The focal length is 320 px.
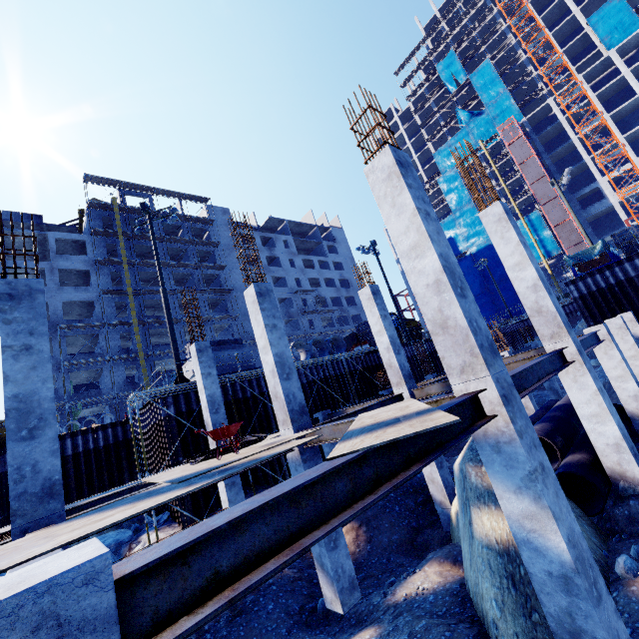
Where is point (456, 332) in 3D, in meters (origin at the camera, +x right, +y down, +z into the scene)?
(2.01, 0.20, 4.67)

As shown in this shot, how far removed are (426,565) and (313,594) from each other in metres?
3.33

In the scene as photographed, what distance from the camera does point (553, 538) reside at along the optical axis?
3.93 metres

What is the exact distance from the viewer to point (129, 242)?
41.3 metres

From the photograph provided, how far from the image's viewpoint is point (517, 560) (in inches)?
209

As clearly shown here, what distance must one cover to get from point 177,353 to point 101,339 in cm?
2485

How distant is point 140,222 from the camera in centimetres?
2011

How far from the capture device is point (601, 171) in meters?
50.6

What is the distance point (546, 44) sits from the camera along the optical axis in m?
55.9

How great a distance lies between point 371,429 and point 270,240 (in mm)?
58916

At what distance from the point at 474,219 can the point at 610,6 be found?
3339 centimetres

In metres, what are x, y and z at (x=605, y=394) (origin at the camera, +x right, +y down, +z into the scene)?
(6.80, 1.79, 7.59)

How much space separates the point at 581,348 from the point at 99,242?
1853 inches

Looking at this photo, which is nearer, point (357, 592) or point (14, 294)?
point (14, 294)

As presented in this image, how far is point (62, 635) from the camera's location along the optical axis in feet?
4.11

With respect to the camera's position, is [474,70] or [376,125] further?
[474,70]

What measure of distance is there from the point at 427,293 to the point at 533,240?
5939 centimetres

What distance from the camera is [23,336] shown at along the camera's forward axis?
5438 millimetres

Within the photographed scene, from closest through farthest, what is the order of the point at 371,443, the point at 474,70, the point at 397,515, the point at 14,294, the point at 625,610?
the point at 371,443 → the point at 625,610 → the point at 14,294 → the point at 397,515 → the point at 474,70

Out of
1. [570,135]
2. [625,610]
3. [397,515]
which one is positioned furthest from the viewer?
[570,135]

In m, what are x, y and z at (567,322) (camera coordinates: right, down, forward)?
(6.25, 0.09, 8.05)

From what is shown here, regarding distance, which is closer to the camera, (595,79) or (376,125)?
(376,125)

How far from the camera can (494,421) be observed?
171 inches
